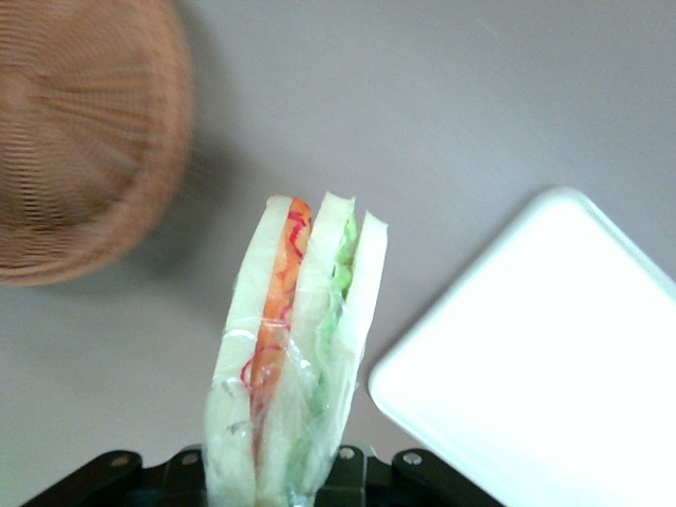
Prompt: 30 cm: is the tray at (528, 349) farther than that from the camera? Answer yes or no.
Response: Yes

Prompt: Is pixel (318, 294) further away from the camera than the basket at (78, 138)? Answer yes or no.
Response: No

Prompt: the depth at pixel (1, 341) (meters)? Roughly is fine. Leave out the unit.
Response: 0.39

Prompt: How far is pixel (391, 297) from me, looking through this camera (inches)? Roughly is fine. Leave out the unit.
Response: 15

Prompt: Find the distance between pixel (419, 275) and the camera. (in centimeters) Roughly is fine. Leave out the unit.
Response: 37

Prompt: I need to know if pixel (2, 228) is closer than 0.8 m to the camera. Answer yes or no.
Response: Yes

